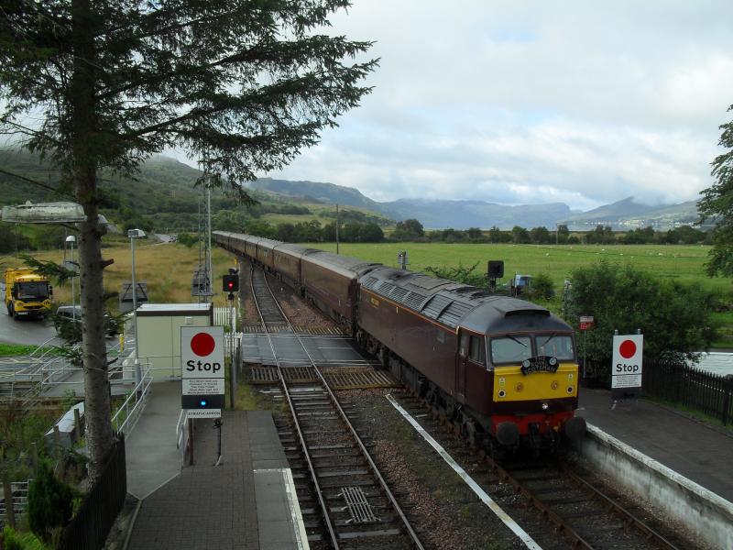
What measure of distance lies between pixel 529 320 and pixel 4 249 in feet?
147

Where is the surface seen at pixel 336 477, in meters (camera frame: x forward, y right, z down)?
(11.89, -0.58, 3.95)

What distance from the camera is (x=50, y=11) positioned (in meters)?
7.42

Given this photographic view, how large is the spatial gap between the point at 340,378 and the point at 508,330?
28.6 feet

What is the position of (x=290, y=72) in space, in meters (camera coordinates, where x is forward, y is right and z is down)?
(9.41, -1.17, -3.13)

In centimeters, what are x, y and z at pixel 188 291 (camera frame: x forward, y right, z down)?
(4128, -1210, 109)

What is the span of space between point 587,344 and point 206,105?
45.1ft

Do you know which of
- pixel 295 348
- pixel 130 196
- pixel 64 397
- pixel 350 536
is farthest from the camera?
pixel 130 196

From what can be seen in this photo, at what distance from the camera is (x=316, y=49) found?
30.5 feet

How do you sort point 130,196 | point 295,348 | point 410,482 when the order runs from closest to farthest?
1. point 410,482
2. point 295,348
3. point 130,196

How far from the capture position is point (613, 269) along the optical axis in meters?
19.3

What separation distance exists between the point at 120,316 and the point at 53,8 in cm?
415

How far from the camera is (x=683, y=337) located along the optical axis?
59.7ft

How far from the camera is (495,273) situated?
18.8 metres

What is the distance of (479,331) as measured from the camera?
11.9m

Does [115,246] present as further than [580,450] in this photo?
Yes

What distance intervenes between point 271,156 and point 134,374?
1069 cm

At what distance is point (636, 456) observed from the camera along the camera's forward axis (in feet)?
35.6

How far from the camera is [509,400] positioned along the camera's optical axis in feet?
37.8

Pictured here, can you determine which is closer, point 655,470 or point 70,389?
point 655,470

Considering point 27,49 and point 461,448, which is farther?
point 461,448

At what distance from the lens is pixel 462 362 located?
41.0ft

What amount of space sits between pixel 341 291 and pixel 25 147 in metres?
18.3
